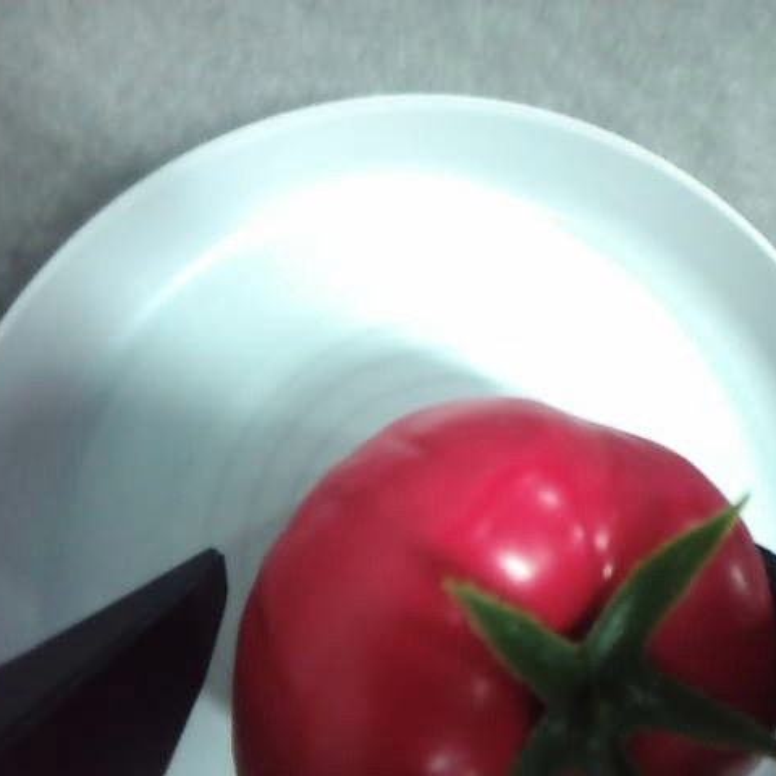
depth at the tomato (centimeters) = 8
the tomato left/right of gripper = left
